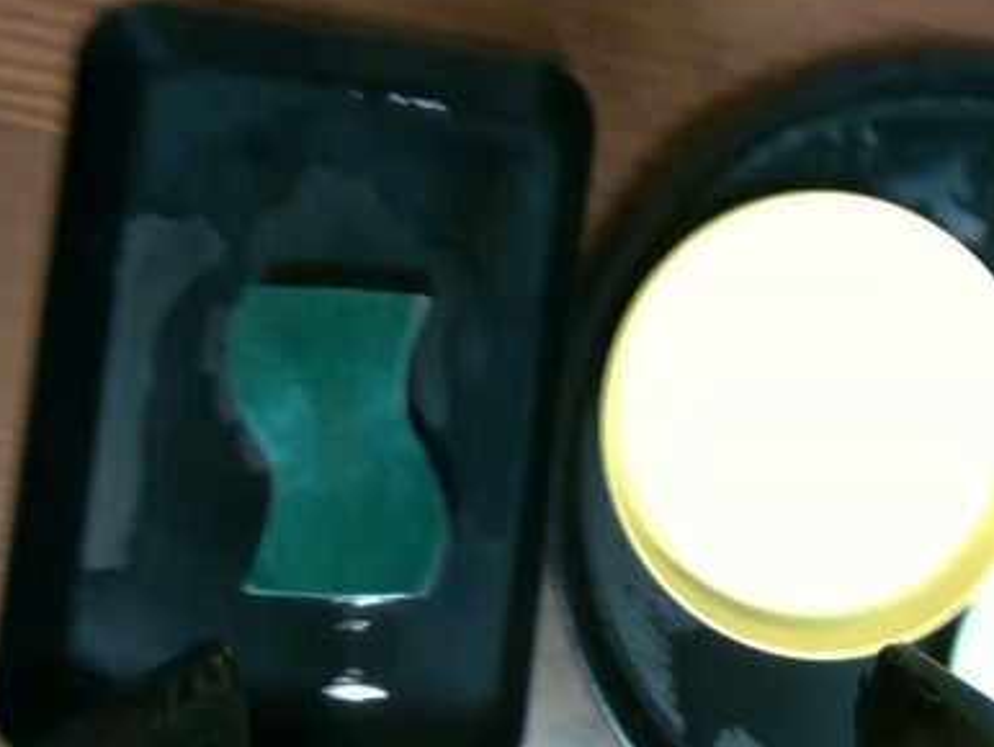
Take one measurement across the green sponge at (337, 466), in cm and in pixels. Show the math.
Physical span ≈ 11.4 cm
Edge pixels: (322, 286), (349, 597)
Apparent span = √((349 - 322)² + (597 - 286)²) = 312 px
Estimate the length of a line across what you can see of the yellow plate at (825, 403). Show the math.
Physical span ≈ 18.7 cm
Edge pixels: (822, 194), (822, 658)
Apparent span = 658 - 194 = 464 px
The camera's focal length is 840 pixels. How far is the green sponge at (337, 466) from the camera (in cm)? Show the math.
Distance from the camera = focal length · physical span / apparent span = 840 · 11.4 / 312 = 30.7 cm
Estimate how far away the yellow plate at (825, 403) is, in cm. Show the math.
Distance from the camera = focal length · physical span / apparent span = 840 · 18.7 / 464 = 33.9 cm
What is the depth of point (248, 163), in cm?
33.5
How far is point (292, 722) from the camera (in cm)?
32.6
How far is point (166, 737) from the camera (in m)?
0.08
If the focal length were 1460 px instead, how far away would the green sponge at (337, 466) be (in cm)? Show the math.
Distance from the camera = focal length · physical span / apparent span = 1460 · 11.4 / 312 = 53.3 cm
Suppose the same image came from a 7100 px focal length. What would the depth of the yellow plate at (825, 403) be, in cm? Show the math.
Distance from the camera = focal length · physical span / apparent span = 7100 · 18.7 / 464 = 286.1 cm
